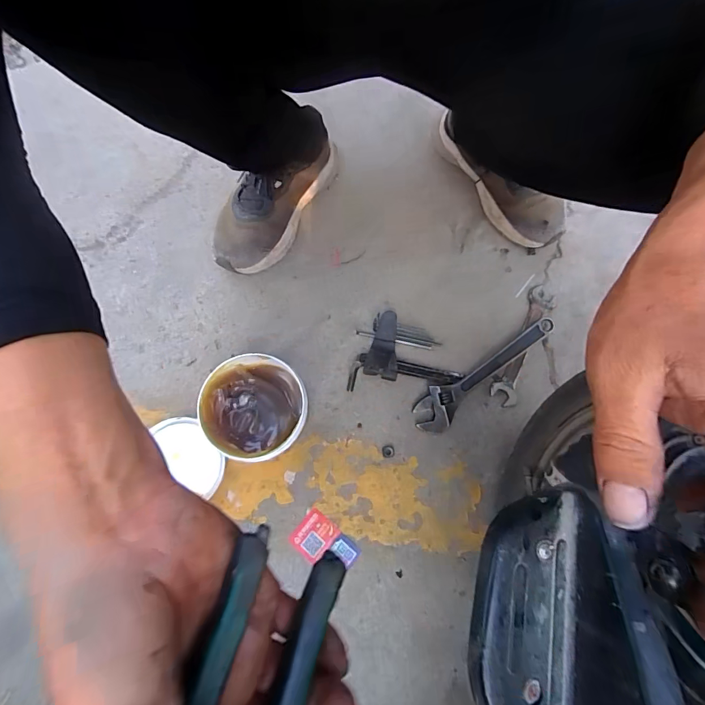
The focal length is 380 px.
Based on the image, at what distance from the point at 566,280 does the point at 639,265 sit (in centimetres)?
48.3

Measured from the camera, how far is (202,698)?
0.145 metres

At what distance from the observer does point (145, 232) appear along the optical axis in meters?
0.621

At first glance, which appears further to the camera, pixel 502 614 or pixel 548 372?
pixel 548 372

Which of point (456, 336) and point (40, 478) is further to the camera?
point (456, 336)

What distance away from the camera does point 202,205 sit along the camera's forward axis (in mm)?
634

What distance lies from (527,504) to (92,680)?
27.4 centimetres

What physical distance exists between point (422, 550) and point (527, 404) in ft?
0.816

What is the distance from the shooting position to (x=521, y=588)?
269 millimetres

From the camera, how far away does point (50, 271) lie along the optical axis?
0.694 feet

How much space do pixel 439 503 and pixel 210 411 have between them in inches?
12.69

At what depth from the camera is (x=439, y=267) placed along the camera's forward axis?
24.03 inches

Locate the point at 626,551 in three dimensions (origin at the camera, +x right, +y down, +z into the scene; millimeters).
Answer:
(188, 137, 263)

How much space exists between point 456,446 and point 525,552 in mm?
265

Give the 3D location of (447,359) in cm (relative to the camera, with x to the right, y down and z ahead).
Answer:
(14.1, 1.0, 56.8)

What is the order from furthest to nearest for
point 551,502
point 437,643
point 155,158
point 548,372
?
1. point 155,158
2. point 548,372
3. point 437,643
4. point 551,502

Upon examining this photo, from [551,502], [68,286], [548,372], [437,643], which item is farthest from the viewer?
[548,372]

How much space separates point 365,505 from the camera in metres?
0.519

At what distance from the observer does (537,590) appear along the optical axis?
0.893 feet

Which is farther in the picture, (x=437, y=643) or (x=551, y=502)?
(x=437, y=643)

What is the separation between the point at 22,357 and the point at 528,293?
60.3cm

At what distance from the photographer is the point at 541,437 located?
45.9cm

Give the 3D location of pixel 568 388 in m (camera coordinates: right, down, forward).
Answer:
(0.249, 0.042, 0.441)
